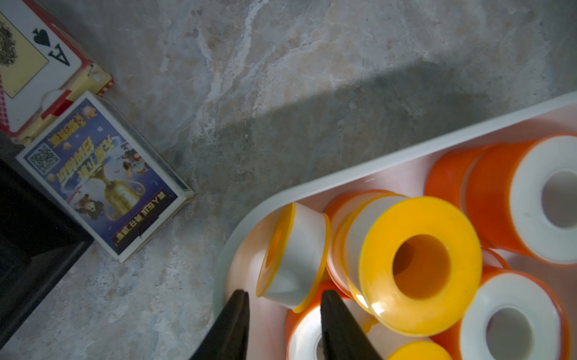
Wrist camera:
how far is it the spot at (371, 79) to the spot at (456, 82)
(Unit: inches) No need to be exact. Approx. 3 in.
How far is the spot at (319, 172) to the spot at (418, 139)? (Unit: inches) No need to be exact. Approx. 3 in.
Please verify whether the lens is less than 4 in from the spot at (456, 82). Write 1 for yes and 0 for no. 0
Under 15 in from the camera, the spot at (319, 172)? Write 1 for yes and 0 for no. 1
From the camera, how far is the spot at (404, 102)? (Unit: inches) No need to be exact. Approx. 6 in.
